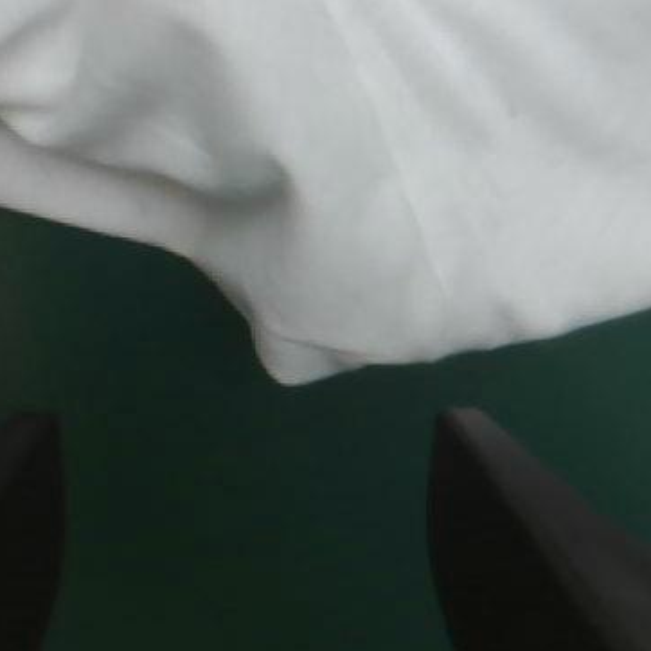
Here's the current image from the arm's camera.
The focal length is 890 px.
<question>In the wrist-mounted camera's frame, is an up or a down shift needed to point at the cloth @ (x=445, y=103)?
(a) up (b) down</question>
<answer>a</answer>
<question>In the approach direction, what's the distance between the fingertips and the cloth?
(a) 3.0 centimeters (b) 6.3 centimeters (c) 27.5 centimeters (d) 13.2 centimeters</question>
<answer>b</answer>
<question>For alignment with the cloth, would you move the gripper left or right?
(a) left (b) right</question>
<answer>b</answer>
